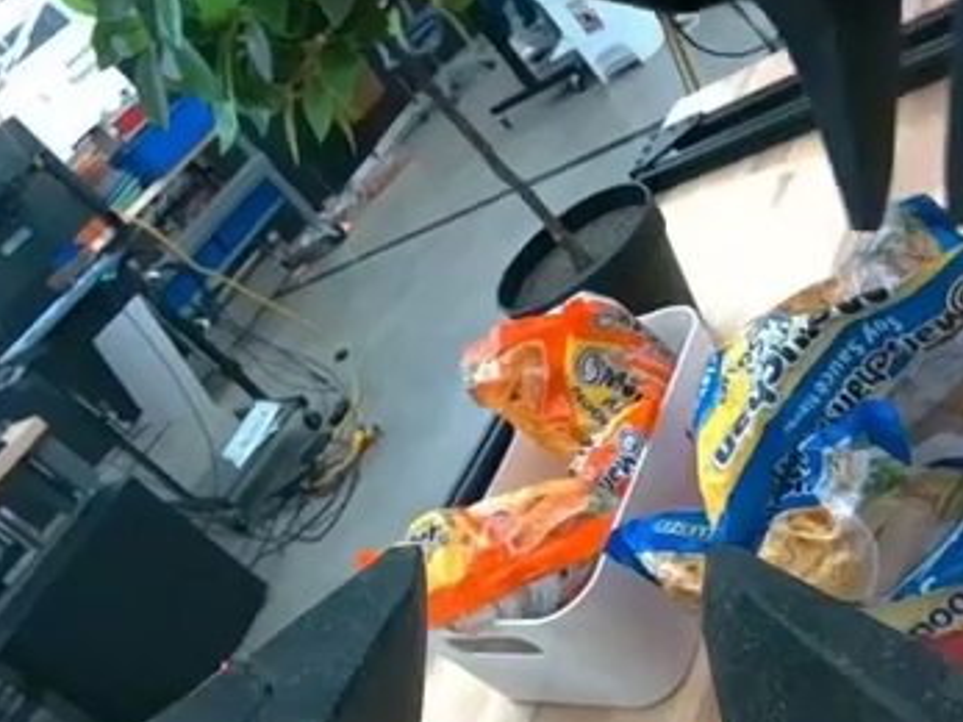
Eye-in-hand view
> Quick one: fingertip distance to the white tray at column 623, row 648? Measure in inches.
Something like 11.4 inches.
